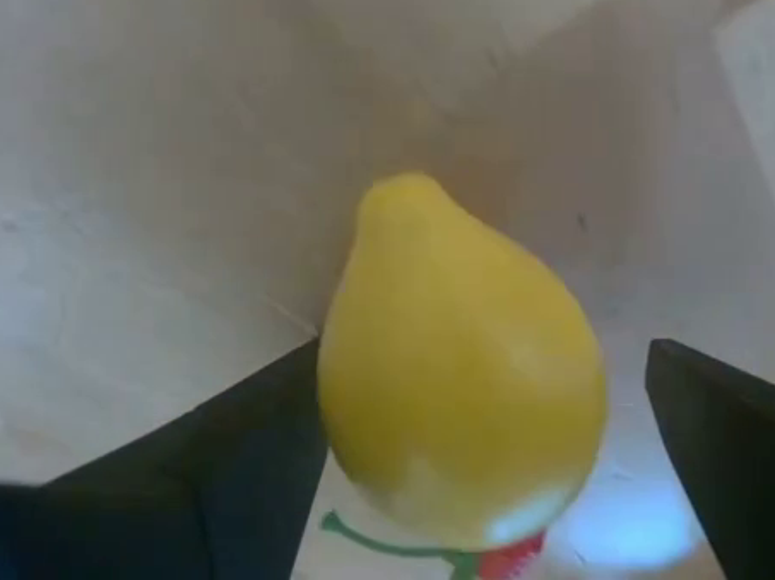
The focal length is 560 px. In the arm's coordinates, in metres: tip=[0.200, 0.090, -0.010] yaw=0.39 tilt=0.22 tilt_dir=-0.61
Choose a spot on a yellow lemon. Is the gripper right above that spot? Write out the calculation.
Yellow lemon: at (455, 375)
Spot straight below the gripper: (507, 367)
Error right in the picture ≈ -0.013 m
Error up in the picture ≈ 0.023 m
Picture right, in the arm's axes = (cos(yaw), sin(yaw)) = (cos(0.39), sin(0.39)) = (0.925, 0.380)
Picture up, in the arm's axes = (-sin(yaw), cos(yaw)) = (-0.380, 0.925)
Move = error right × picture right + error up × picture up = -0.013 × (0.925, 0.380) + 0.023 × (-0.380, 0.925) = (-0.021, 0.016) m
Target = tip + move = (0.200, 0.090) + (-0.021, 0.016) = (0.179, 0.106) m
Distance to move = √((-0.021)² + 0.016²) = 0.026 m
Lined up (within 0.02 m)? 0.026 ≥ 0.02, so no
